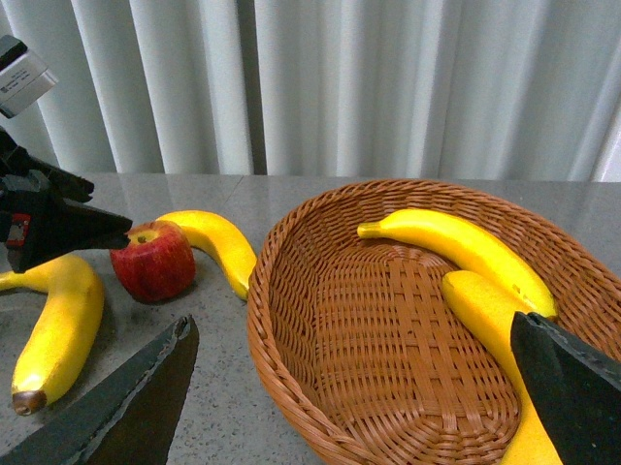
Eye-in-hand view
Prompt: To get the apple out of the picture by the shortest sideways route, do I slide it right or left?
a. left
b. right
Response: a

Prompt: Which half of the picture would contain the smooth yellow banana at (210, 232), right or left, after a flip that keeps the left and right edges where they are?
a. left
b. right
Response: a

